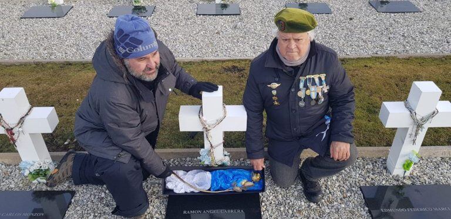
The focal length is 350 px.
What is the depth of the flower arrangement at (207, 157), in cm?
376.8
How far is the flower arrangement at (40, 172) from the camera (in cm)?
374.8
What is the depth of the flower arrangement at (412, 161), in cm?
363.1
